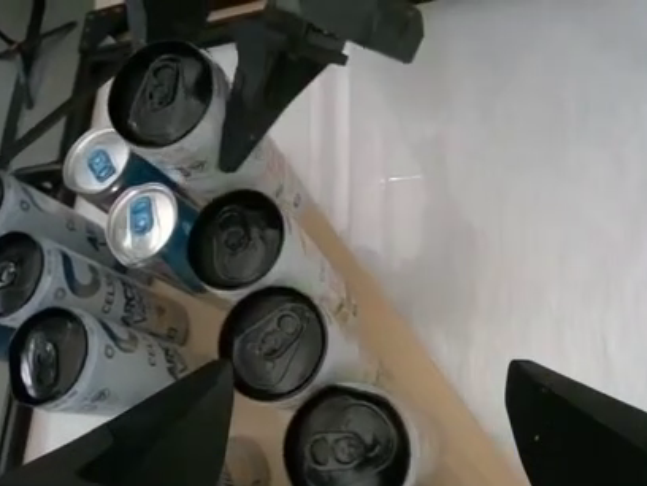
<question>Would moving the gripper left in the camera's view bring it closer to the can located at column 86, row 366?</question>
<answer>Yes</answer>
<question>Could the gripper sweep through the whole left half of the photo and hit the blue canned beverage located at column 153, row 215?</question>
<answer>Yes</answer>
